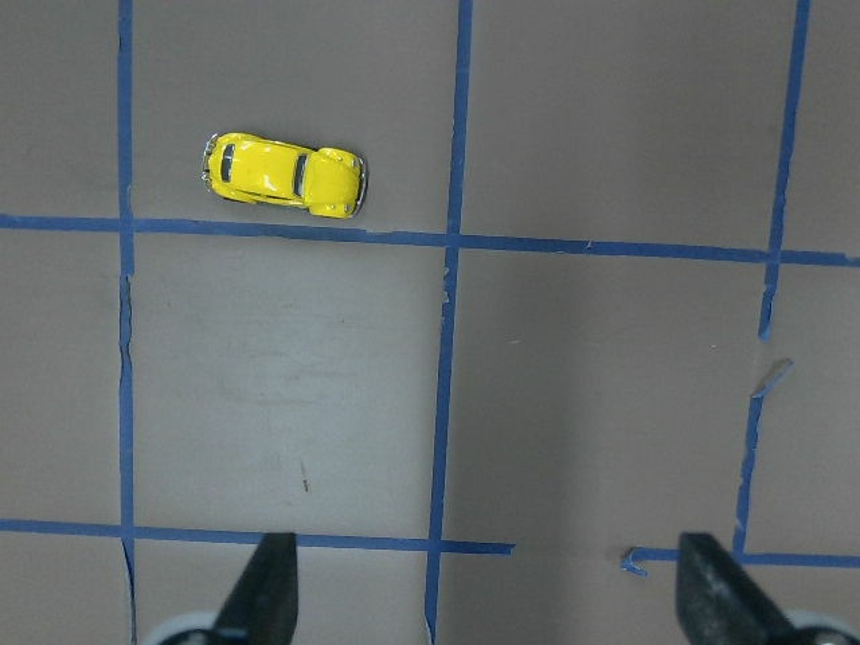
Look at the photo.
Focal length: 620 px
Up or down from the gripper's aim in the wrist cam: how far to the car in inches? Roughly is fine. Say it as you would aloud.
Up: five inches.
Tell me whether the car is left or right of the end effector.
Left.
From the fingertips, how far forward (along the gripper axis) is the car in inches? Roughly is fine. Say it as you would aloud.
Eleven inches.
